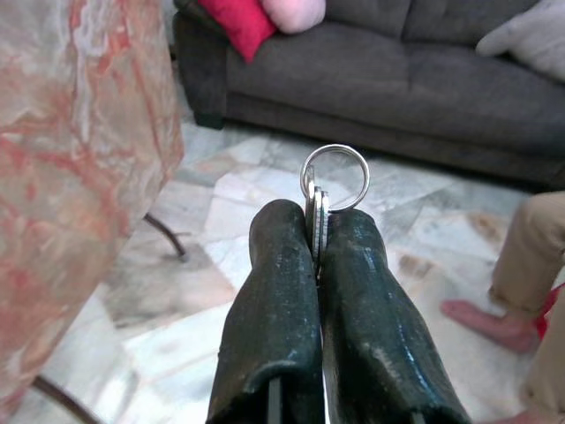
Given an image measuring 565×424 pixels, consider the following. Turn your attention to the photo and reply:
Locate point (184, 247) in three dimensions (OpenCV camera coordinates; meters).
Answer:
(-0.298, 0.110, 1.062)

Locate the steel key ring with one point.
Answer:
[336, 176]

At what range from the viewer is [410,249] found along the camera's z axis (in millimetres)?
1160

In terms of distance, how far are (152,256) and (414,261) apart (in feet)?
2.615

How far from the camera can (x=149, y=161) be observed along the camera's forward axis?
83.8cm

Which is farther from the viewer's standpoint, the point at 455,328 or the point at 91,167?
the point at 455,328

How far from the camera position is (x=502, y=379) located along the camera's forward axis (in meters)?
0.866

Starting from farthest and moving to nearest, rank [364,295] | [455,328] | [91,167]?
[455,328] > [91,167] > [364,295]

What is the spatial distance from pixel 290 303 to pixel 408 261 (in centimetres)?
113.8

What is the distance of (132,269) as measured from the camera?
981mm

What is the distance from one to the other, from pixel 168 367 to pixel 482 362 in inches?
30.34

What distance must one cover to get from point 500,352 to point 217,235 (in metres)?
0.847

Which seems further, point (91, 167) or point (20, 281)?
point (91, 167)

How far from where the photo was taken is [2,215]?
47.2cm

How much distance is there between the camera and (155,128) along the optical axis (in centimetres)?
84.6

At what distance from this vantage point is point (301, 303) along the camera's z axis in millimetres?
60

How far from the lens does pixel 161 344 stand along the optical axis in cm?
84.6

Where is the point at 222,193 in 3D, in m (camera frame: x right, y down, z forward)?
(-0.219, -0.063, 1.260)
